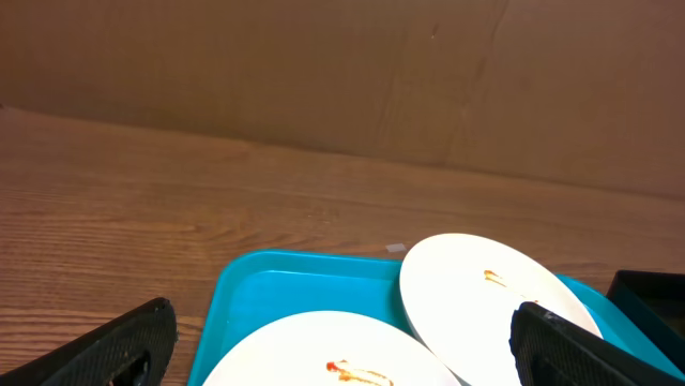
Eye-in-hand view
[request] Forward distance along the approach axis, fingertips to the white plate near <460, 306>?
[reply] 18.9 centimetres
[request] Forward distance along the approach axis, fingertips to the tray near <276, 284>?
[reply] 18.6 centimetres
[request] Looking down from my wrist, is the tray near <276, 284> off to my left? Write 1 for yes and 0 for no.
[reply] 1
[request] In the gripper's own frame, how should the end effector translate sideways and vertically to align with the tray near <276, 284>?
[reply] left 6.3 centimetres, then down 14.9 centimetres
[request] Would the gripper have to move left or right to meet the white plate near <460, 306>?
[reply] right
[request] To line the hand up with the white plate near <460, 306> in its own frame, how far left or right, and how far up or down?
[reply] right 11.6 centimetres, then down 17.8 centimetres
